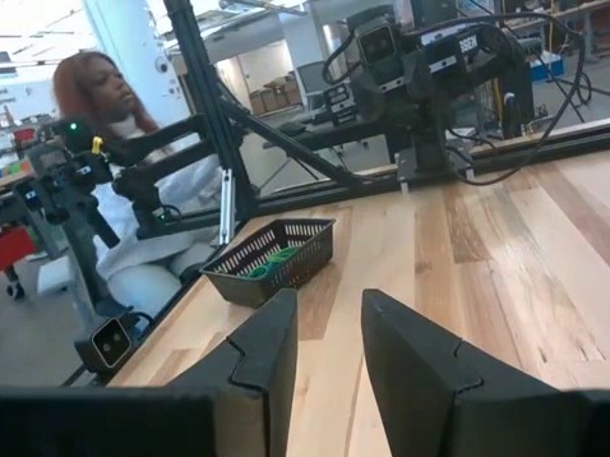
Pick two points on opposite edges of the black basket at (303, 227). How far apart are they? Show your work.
Real size ≈ 16.7 cm
Edge pixels: (222, 296), (334, 221)
Apparent size = √((334 - 222)² + (296 - 221)²) = 135 px
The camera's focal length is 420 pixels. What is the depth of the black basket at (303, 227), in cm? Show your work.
Depth = focal length · real size / apparent size = 420 · 16.7 / 135 = 52.0 cm
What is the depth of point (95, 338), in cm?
43.4
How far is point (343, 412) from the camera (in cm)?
31.2
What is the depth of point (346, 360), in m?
0.365
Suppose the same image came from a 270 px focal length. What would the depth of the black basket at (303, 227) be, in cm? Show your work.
Depth = focal length · real size / apparent size = 270 · 16.7 / 135 = 33.4 cm
